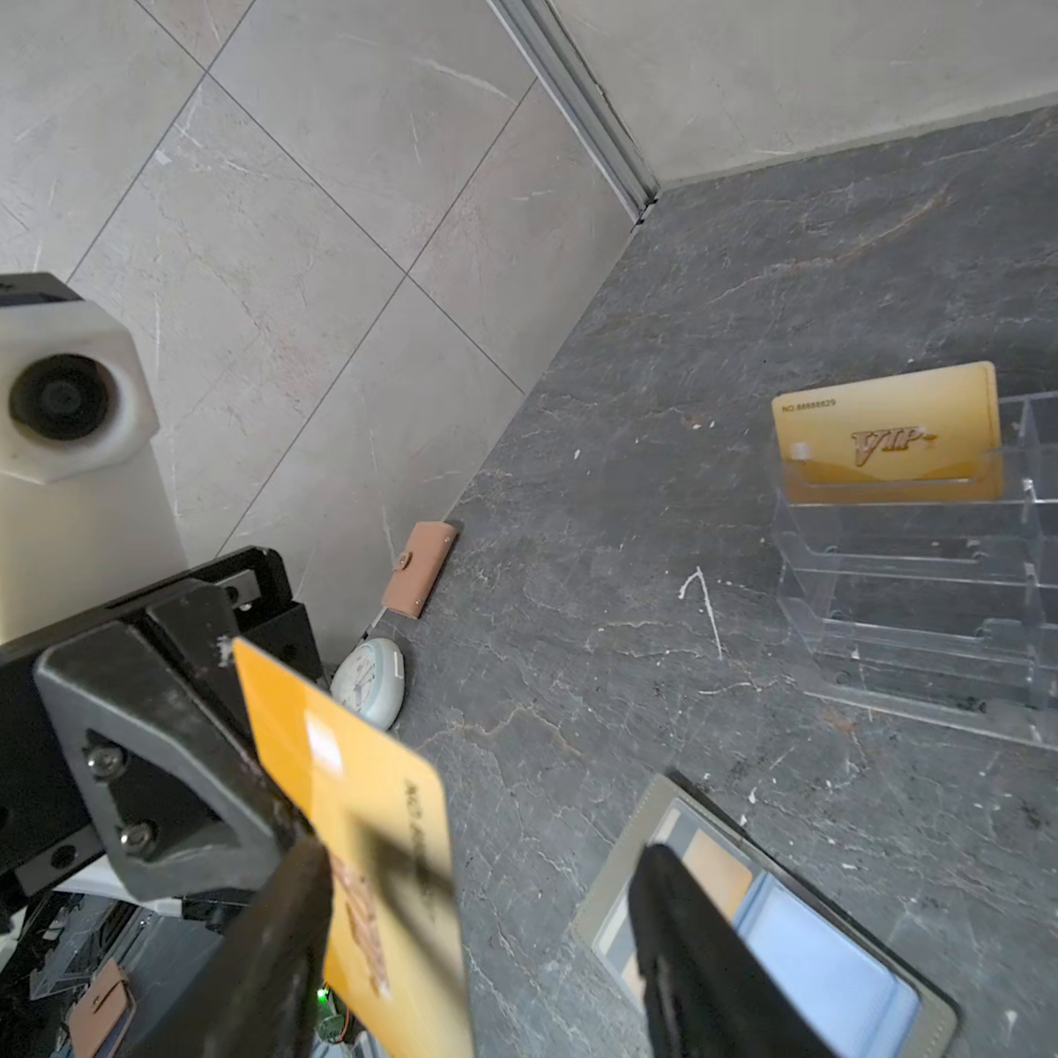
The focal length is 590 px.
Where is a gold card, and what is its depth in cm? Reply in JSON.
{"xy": [904, 428], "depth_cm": 26.3}
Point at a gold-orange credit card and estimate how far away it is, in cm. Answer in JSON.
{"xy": [363, 787], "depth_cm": 8.5}
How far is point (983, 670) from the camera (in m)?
0.284
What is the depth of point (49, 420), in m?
0.132
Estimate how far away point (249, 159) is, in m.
0.585
